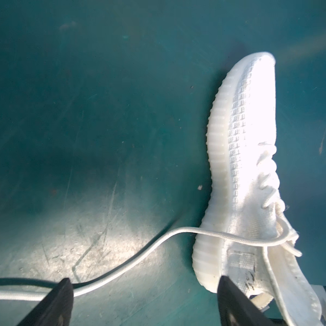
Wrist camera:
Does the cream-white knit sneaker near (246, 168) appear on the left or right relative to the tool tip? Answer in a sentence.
The answer is right.
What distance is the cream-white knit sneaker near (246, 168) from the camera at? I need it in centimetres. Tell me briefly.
About 16.9 centimeters from the camera.
